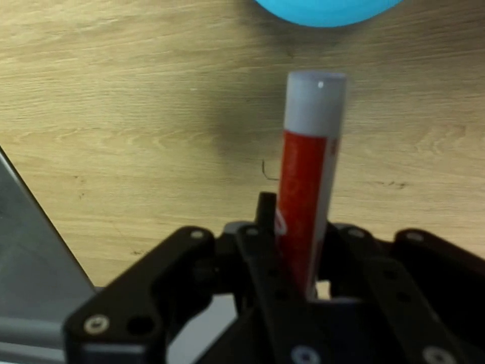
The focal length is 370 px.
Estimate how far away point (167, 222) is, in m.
0.445
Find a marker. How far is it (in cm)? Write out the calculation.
Location: (307, 167)
Edge pixels: (279, 180), (332, 186)
Apparent span = √((332 − 279)² + (186 − 180)²) = 53 px
True span ≈ 1.7 cm
Depth = focal length × true span ÷ apparent span = 370 × 1.7 ÷ 53 = 11.9 cm
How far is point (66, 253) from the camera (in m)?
0.536
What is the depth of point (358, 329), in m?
0.088
